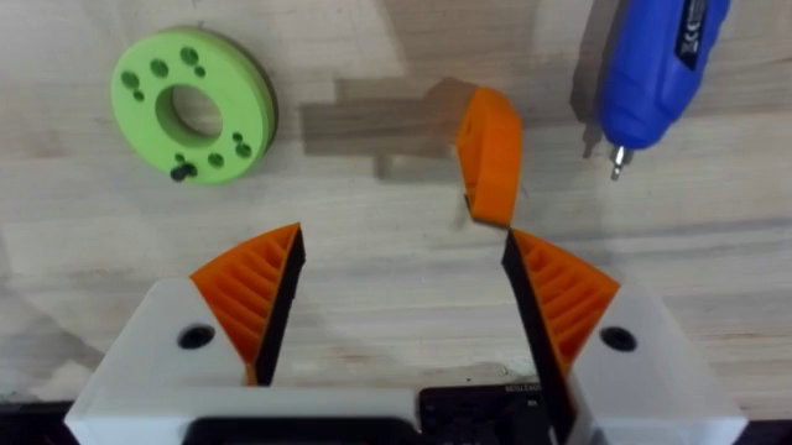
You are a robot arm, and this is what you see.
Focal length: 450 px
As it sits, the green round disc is 0.02 metres tall.
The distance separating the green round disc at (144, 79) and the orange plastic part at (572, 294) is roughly 0.25 metres.
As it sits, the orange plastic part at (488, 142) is 0.09 metres tall.
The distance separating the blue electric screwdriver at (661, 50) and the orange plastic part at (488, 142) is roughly 0.10 metres.
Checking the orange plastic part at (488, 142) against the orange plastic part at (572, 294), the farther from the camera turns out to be the orange plastic part at (488, 142).
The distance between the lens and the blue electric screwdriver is 0.23 metres.
